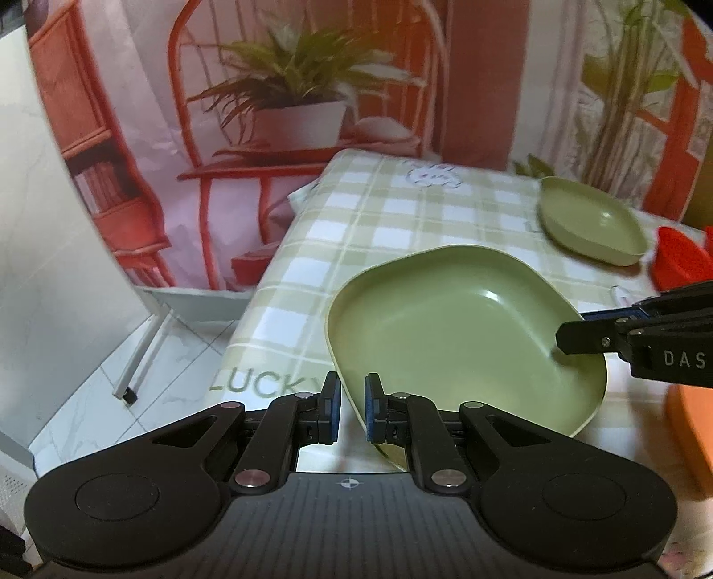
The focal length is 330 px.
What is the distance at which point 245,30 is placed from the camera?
320mm

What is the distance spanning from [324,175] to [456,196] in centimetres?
17.4

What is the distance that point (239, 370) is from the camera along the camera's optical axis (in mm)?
212

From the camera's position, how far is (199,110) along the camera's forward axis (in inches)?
16.32

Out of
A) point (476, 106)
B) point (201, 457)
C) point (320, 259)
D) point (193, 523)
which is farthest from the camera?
point (476, 106)

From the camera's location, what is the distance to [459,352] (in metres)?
0.197

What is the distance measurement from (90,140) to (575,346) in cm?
72.2

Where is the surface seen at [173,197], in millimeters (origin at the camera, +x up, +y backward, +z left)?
(179, -537, 328)

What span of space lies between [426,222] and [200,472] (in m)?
0.306

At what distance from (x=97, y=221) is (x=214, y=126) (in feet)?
1.202

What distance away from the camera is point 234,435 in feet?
0.265

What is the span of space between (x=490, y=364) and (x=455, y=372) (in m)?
0.024

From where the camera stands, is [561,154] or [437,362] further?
[561,154]

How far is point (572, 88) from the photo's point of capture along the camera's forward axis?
316mm

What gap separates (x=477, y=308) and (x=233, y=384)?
170mm

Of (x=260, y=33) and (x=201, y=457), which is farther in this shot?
(x=260, y=33)

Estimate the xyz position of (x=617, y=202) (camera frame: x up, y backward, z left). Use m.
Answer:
(0.118, -0.309, -0.344)

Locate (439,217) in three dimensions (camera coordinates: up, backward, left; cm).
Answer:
(7.9, -32.7, -9.2)

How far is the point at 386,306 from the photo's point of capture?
0.704ft

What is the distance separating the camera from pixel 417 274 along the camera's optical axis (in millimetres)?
220

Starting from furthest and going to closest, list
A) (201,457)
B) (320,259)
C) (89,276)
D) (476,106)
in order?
(89,276) > (476,106) > (320,259) > (201,457)

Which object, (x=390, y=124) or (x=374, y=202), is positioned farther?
(x=390, y=124)

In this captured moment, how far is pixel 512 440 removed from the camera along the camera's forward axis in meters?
0.074
